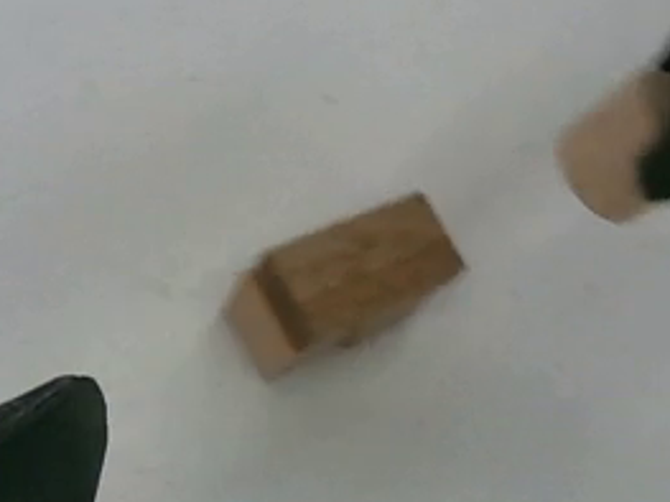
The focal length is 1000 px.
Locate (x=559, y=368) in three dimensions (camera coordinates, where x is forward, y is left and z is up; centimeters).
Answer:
(37.5, -8.7, -4.5)

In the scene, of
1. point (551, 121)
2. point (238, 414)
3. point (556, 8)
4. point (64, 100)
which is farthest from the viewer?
point (556, 8)

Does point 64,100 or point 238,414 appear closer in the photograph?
point 238,414

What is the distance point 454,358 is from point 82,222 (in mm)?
137

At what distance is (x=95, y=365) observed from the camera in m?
0.310

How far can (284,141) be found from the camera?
369mm

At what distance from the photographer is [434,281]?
1.057ft

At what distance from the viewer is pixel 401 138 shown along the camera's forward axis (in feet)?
1.288

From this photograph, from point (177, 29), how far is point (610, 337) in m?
0.204

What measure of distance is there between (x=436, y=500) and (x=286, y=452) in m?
0.057

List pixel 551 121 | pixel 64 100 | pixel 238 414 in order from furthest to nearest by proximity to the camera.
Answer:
1. pixel 551 121
2. pixel 64 100
3. pixel 238 414

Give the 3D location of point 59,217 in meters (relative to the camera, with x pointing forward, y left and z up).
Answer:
(0.328, 0.087, 0.010)

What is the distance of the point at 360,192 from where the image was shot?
373 millimetres

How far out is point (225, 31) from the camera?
0.382 meters

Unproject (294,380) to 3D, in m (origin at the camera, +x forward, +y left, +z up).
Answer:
(0.332, 0.013, -0.043)

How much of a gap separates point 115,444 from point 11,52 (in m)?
0.140

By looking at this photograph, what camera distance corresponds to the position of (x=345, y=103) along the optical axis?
0.387 meters

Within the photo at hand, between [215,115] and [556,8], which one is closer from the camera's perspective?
[215,115]

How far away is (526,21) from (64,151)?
217mm

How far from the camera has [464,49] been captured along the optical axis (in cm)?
42.6

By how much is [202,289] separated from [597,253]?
0.169 metres

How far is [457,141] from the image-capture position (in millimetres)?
405

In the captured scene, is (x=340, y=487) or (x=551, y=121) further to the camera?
(x=551, y=121)
